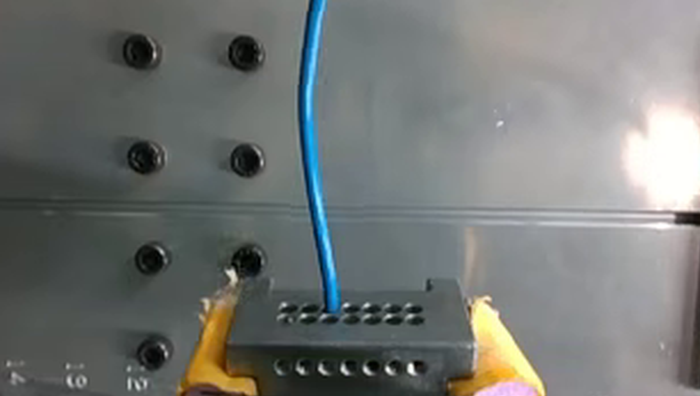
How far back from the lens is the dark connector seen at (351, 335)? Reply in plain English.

The range from the camera to the dark connector seen at (351, 335) is 11.7 centimeters.

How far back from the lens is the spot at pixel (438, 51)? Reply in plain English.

Measured from the camera, the spot at pixel (438, 51) is 19.4 centimeters away.

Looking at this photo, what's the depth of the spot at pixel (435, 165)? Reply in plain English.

The spot at pixel (435, 165) lies at roughly 19.7 centimeters from the camera.

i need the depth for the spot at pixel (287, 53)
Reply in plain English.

The spot at pixel (287, 53) appears at a camera distance of 19.8 centimeters.

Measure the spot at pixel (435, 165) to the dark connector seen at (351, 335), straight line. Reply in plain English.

From the spot at pixel (435, 165) to the dark connector seen at (351, 335) it is 9.0 centimeters.

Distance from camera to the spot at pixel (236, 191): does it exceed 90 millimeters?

yep

